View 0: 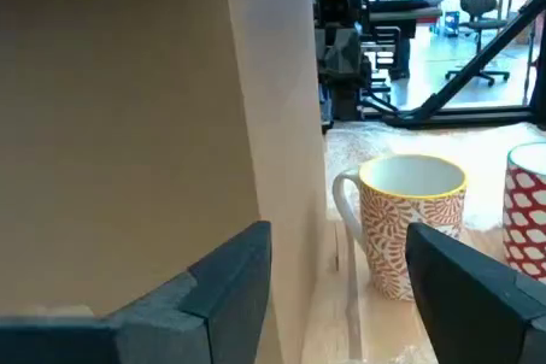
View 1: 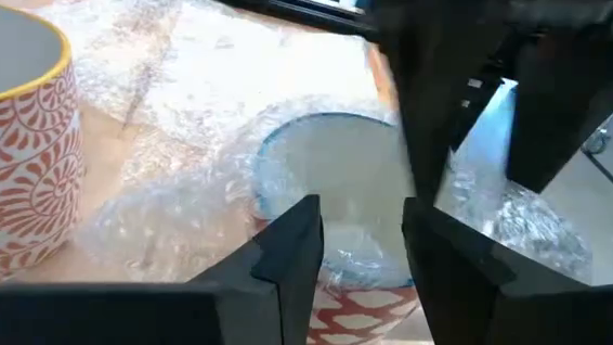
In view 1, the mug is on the left.
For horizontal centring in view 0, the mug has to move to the left.
